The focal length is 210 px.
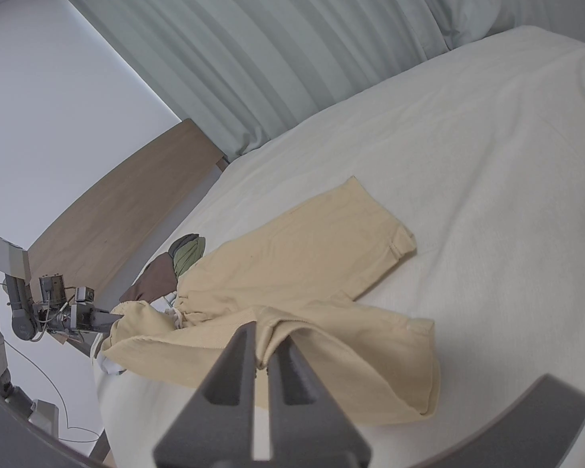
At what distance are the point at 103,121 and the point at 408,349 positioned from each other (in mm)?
1559

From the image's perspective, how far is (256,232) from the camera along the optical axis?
41.7 centimetres

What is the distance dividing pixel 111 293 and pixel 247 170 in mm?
892

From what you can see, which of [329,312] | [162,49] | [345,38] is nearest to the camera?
[329,312]

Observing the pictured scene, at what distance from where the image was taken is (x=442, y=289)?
0.568 ft

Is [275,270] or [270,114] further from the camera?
[270,114]

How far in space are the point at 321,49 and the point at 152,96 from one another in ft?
3.850

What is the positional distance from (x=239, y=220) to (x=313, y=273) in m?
0.371

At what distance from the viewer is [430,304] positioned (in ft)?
0.565

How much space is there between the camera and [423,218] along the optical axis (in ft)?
0.786

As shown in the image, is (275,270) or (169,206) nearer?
(275,270)

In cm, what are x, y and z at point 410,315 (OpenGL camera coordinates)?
(11.1, -7.6, -17.8)

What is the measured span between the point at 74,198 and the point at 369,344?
4.229 feet

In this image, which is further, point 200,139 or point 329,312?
point 200,139

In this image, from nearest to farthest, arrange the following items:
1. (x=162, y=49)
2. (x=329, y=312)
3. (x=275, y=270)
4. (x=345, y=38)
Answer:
(x=329, y=312)
(x=275, y=270)
(x=345, y=38)
(x=162, y=49)

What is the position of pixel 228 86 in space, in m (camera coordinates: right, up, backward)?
(-0.363, 0.894, -1.031)

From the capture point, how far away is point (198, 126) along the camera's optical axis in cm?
120.8

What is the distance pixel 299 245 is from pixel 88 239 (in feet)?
3.346

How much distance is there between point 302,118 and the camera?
3.546 ft

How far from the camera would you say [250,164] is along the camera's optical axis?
102.2 centimetres

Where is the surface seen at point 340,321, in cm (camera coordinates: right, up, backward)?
(4.2, -7.5, -17.3)

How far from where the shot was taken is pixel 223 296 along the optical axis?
12.05 inches

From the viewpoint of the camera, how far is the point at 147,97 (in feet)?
3.385
